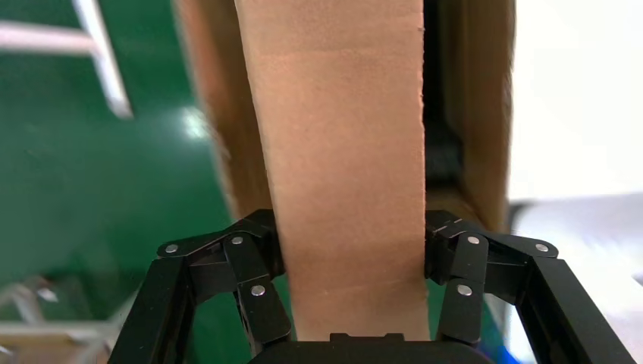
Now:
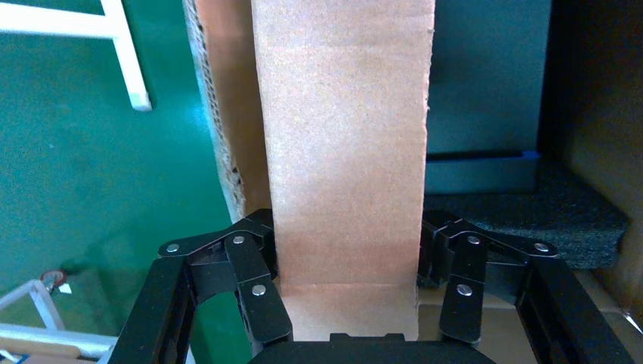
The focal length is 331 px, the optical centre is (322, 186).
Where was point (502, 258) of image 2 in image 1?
on the gripper
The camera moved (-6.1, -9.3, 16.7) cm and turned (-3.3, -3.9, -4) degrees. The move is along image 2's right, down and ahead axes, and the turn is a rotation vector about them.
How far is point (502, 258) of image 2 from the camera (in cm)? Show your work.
Match in image 1: it moves with the camera, so can't triangulate
Depth by eye ≈ 11.5 cm
